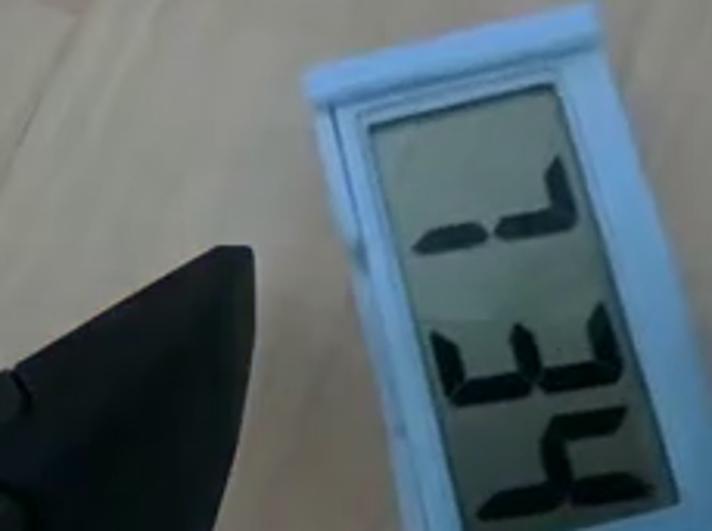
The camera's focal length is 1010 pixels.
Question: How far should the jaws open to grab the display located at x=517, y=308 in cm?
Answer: 2.2 centimeters.

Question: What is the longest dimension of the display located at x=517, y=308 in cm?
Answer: 4.6 centimeters.

